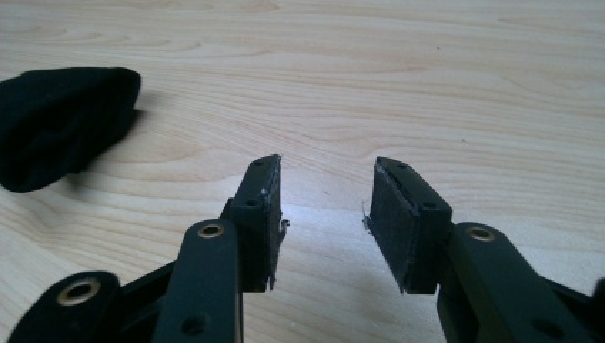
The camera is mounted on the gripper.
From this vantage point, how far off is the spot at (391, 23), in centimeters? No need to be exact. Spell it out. Twenty-three centimetres
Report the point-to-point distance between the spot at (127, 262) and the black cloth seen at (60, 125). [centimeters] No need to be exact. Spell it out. Eight centimetres
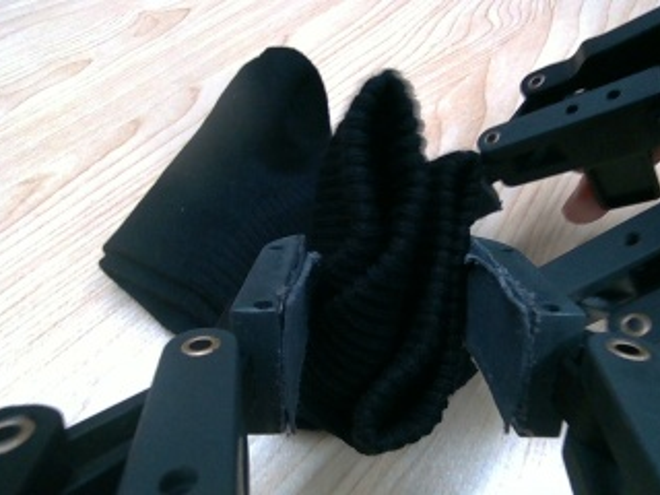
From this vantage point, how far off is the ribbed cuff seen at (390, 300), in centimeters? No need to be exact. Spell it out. Nine centimetres
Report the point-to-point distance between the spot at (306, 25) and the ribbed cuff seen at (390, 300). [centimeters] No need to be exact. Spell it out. Twenty-two centimetres
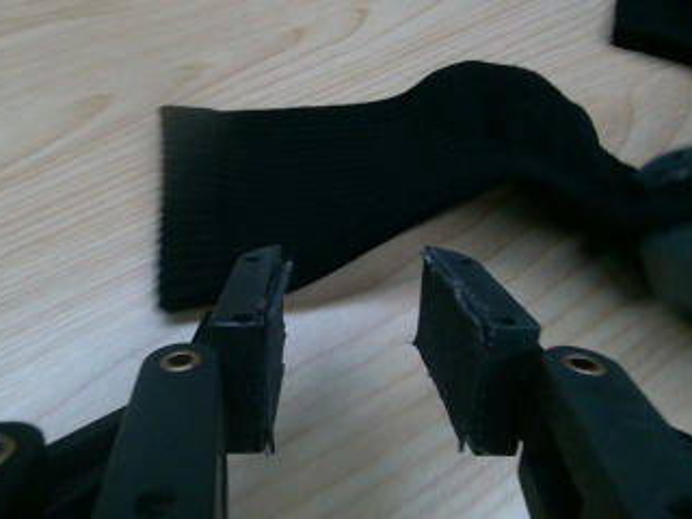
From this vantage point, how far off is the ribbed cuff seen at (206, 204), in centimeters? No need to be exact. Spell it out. Fourteen centimetres
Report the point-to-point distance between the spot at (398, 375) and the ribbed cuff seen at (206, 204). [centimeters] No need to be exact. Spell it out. Seven centimetres
